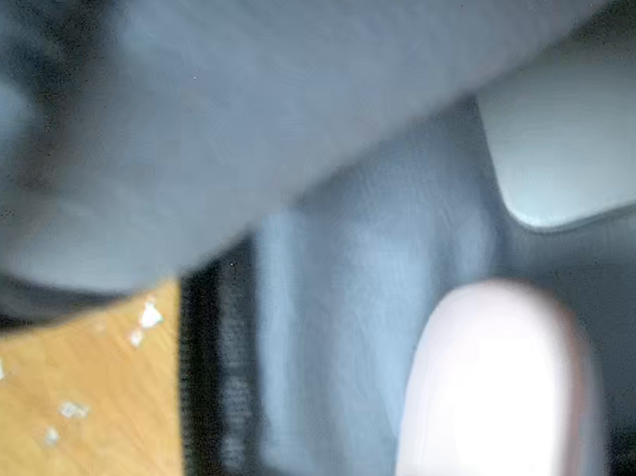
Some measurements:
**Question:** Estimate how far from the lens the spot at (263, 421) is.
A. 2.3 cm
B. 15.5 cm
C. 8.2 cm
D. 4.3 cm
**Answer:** B

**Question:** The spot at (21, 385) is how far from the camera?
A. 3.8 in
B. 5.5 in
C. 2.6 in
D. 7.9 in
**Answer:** D

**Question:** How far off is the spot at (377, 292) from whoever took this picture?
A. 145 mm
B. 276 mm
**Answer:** A

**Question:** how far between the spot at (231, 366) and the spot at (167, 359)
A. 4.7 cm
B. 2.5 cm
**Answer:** B

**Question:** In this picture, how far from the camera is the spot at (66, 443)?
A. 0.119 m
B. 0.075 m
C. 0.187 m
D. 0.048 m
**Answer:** C

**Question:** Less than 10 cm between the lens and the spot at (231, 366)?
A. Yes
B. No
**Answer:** B

